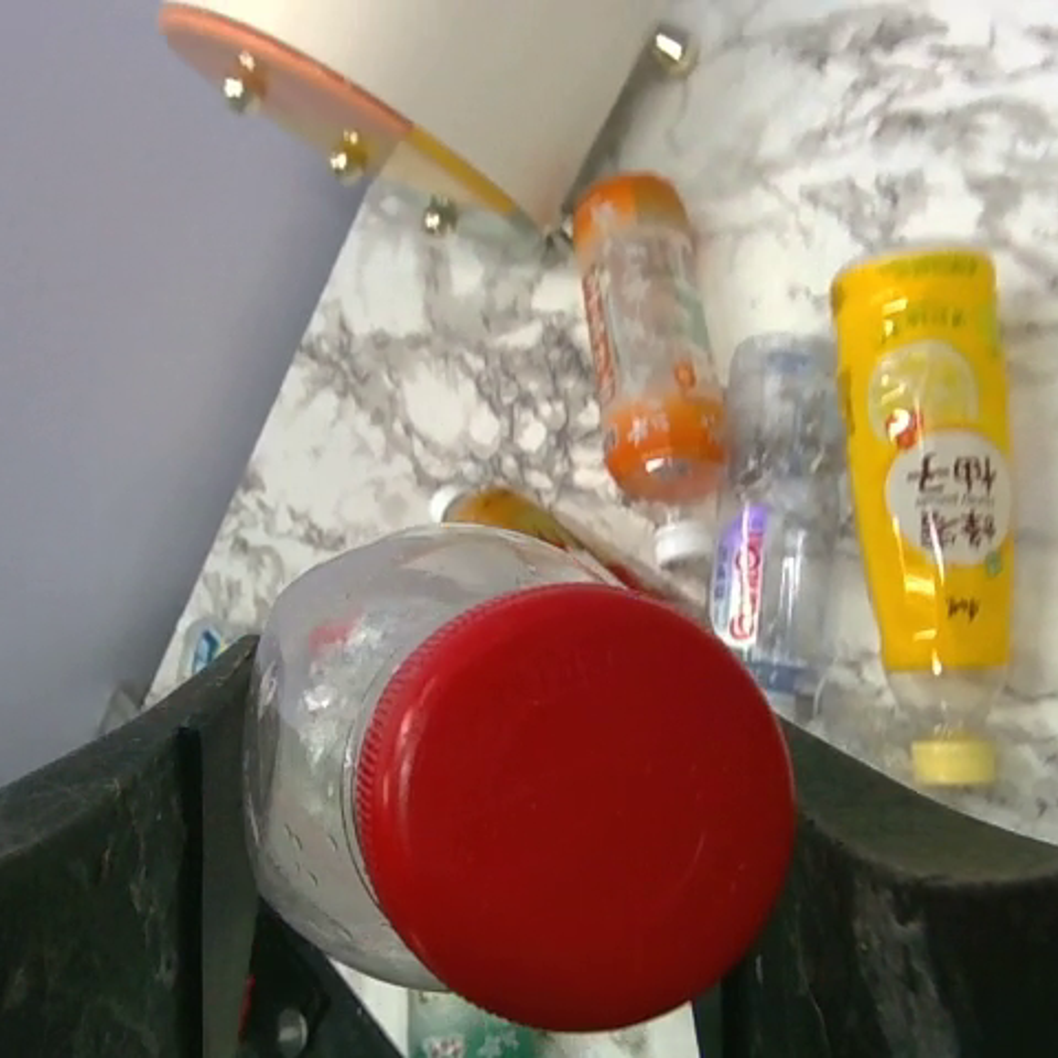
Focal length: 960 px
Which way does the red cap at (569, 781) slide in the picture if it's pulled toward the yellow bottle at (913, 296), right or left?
Right.

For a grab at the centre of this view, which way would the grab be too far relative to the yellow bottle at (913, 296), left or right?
Left.

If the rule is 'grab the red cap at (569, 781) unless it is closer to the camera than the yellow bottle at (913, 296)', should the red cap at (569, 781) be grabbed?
No.

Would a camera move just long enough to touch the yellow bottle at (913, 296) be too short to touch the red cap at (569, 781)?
No.

